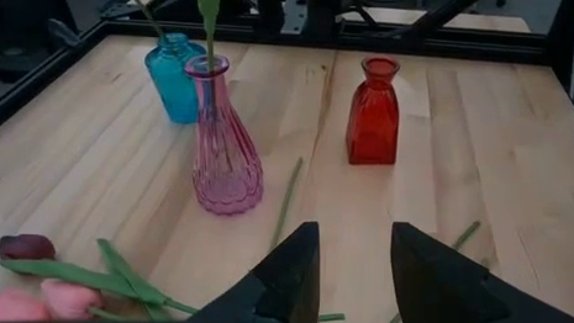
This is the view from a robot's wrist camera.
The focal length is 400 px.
If you average the pixel positions of the red vase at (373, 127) and the leaf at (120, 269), is the result to the left or right of the red vase?
left

Suppose the picture is rotated 360 degrees. Which side of the gripper would the red vase then be on, left or right?
right

Would pushing the leaf toward the gripper mean moving it leftward in the camera's view?
no

